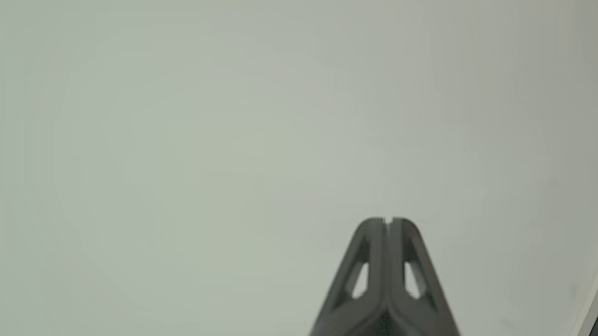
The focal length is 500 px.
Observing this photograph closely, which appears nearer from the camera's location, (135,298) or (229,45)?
(229,45)

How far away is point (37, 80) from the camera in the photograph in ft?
2.204

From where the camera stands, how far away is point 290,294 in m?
0.798

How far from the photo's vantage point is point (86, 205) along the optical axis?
0.754 m

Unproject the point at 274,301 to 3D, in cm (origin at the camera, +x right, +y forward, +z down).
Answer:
(-3.9, 80.7, 21.4)

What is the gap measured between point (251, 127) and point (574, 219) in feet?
1.582

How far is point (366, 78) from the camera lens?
0.620 meters

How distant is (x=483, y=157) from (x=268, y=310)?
0.424 metres

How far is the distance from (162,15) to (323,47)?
0.607ft

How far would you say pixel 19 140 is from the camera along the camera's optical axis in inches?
28.15

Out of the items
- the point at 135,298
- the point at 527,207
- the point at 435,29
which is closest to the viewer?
the point at 435,29

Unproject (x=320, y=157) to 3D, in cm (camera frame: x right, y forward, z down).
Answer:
(2.9, 67.8, -1.5)

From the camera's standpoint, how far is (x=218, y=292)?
31.96 inches

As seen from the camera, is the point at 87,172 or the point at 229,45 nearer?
the point at 229,45

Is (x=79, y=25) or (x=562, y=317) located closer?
(x=79, y=25)

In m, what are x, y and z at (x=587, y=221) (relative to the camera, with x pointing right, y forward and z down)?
(0.427, 0.675, 0.077)

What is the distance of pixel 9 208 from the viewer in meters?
0.769

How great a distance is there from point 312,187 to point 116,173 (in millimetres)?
261

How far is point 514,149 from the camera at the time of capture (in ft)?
2.091

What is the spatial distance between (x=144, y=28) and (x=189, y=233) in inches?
11.40

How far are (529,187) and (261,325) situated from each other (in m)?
0.486

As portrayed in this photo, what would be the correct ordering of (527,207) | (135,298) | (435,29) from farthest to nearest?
(135,298) → (527,207) → (435,29)

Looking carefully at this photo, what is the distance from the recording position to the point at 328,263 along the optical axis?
29.87 inches
